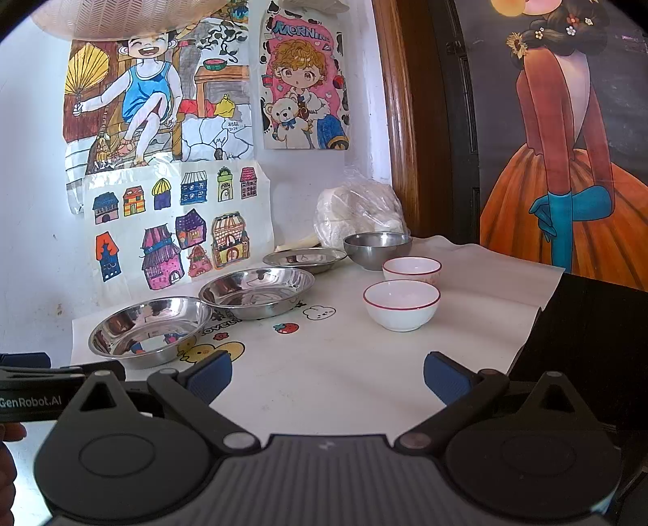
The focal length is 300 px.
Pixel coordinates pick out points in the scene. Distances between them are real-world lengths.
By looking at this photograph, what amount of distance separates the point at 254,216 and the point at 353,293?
28.3 cm

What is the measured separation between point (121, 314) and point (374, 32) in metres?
0.890

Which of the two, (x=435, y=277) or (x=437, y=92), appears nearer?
(x=435, y=277)

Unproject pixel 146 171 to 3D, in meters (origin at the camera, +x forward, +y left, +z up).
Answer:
(0.421, 0.310, 0.186)

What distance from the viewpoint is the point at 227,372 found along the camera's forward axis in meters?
0.113

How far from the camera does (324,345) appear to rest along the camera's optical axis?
1.011ft

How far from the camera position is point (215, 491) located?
1.55 inches

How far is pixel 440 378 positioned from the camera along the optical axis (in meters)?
0.107

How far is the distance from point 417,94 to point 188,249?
26.36 inches

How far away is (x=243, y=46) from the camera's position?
0.465 m

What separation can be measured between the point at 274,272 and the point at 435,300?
0.262 metres

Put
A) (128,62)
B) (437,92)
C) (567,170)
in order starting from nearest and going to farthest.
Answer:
(128,62) < (567,170) < (437,92)

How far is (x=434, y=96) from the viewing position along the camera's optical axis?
71.3 cm

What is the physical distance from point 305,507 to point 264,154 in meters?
0.621

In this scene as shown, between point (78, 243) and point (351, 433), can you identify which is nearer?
point (351, 433)

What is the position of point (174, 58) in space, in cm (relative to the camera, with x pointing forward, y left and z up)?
(38.5, 28.2, 40.8)

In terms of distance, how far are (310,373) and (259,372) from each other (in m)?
0.048

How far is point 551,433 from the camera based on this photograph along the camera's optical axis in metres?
0.048

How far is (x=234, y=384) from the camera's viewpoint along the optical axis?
250 millimetres

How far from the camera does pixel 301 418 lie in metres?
0.210

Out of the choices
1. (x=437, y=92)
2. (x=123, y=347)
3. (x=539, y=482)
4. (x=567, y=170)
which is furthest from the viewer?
(x=437, y=92)

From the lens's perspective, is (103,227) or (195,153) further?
(195,153)

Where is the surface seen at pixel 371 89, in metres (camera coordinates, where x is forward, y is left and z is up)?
(0.702, -0.122, 0.527)
